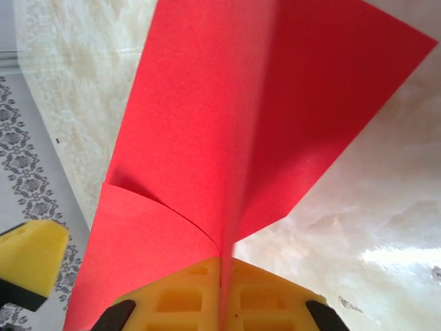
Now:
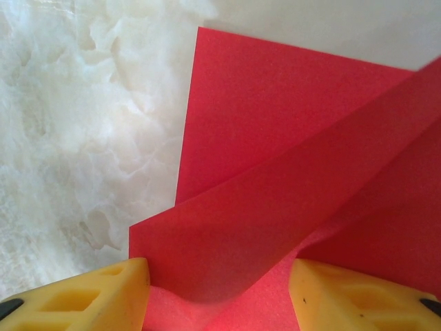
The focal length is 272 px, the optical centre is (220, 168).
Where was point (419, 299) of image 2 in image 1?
on the gripper
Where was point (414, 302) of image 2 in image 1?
on the gripper
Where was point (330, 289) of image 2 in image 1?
on the gripper
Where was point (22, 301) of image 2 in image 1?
on the gripper
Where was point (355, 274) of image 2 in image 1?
on the gripper
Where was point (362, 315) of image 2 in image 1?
on the gripper
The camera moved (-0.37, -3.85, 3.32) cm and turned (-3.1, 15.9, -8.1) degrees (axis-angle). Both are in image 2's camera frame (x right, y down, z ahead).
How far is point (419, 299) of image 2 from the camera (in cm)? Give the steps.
Same point in image 1: it moves with the camera, so can't triangulate
Depth by eye: about 6.3 cm
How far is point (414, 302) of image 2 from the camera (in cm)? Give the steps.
Same point in image 1: it moves with the camera, so can't triangulate
Depth by eye: about 6.2 cm
